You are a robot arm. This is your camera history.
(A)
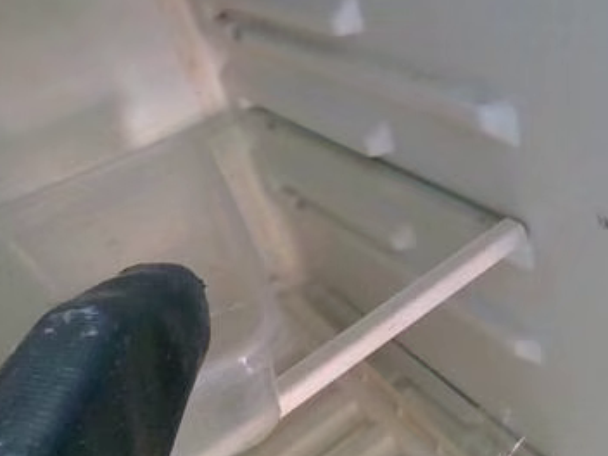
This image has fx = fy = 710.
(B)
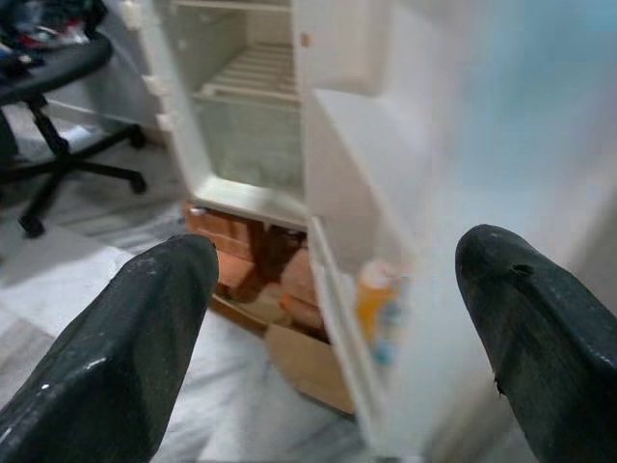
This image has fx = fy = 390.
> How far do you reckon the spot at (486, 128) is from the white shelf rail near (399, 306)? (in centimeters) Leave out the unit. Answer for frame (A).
7.3
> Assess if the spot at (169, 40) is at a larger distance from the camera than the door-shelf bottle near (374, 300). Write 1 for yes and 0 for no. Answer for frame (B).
1
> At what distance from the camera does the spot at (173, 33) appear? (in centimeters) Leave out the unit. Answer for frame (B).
74.5
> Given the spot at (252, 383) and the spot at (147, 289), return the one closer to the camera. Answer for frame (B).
spot at (147, 289)
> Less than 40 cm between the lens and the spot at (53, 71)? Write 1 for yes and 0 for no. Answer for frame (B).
0
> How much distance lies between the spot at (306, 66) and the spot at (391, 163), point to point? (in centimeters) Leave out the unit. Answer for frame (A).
6.3
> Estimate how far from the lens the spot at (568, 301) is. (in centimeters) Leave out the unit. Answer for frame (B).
6.5
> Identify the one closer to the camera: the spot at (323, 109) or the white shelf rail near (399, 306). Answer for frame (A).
white shelf rail near (399, 306)
